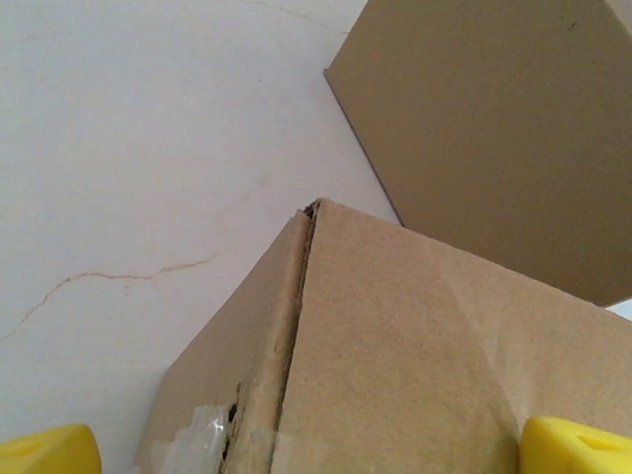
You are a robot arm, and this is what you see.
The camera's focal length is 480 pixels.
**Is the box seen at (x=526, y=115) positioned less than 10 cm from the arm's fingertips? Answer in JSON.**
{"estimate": false}

